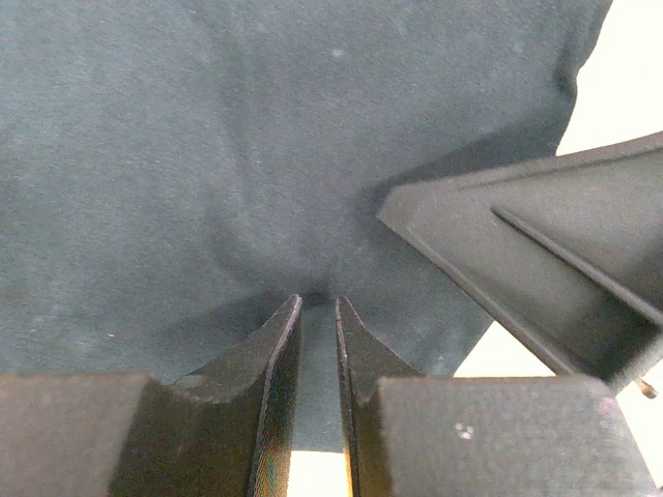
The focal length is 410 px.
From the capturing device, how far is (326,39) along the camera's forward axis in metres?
0.156

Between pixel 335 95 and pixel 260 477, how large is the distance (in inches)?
5.49

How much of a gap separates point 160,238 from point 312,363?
8.5 cm

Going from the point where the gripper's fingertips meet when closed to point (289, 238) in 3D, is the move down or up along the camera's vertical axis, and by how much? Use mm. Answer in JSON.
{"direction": "up", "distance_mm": 25}

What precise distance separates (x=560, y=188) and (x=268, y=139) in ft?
0.349

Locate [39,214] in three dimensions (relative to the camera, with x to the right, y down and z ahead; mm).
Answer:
(-102, -13, 139)

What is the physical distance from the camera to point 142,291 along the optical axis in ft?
0.516

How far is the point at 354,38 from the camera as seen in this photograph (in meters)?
0.158

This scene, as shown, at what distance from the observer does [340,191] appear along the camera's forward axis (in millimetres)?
168

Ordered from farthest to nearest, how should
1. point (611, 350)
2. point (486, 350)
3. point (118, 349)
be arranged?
1. point (486, 350)
2. point (118, 349)
3. point (611, 350)

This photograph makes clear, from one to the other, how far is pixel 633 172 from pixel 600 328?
0.124 feet

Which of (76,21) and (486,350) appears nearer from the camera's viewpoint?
(76,21)

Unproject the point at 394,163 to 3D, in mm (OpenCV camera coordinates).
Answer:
(25, -38, 170)

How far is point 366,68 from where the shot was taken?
16.2 centimetres

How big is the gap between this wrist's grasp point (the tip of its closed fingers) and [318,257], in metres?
0.031

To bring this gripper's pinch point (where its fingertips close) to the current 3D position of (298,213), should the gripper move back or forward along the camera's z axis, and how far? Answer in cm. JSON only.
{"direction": "forward", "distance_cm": 2.2}

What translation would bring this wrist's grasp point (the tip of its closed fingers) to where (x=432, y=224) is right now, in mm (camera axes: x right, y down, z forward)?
(36, -27, -28)

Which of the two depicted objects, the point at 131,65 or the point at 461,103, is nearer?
the point at 131,65

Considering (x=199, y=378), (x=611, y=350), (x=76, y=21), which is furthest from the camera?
(x=76, y=21)

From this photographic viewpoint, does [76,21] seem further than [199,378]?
Yes

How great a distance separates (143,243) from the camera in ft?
0.504

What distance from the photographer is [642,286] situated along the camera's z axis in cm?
9.3

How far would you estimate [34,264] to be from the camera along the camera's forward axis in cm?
14.2

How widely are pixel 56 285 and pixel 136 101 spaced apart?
7.2 centimetres

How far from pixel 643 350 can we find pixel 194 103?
155 mm

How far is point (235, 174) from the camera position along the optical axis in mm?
160

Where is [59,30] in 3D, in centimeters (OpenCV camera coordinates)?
(-8.9, -7.2, 12.9)
